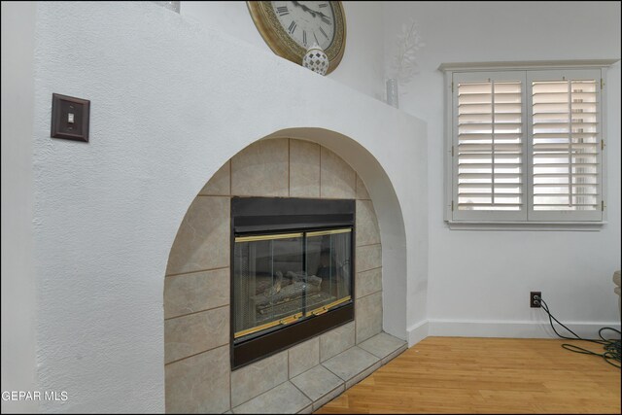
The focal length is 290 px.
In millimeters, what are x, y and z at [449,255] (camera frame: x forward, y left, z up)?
(1938, -911, -313)

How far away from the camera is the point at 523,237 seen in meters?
1.89

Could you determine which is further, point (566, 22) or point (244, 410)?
point (566, 22)

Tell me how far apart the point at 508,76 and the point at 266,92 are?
1.71 m

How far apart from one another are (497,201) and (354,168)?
39.0 inches

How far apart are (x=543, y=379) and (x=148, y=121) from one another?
1.93m

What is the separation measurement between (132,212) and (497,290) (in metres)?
2.09

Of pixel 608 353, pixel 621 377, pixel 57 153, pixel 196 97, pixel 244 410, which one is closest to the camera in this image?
pixel 57 153

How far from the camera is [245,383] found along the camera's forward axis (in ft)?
3.73

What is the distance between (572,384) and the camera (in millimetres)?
1338

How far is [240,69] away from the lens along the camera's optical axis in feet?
3.10

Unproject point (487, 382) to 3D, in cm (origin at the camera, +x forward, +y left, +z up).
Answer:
(136, -81, -81)

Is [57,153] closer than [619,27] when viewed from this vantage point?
Yes

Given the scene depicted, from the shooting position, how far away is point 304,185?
1371mm

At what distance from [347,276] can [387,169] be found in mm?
620

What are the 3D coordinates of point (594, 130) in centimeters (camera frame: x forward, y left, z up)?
(184, -177, 48)

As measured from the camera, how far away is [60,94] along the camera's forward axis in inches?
24.9

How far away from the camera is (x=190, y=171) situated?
2.71 feet

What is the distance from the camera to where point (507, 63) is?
186 cm

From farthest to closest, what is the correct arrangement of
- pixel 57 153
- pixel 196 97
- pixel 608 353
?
pixel 608 353
pixel 196 97
pixel 57 153

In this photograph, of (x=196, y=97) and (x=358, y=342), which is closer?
(x=196, y=97)

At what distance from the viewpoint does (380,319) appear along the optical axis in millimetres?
1806

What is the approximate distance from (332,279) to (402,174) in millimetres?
718
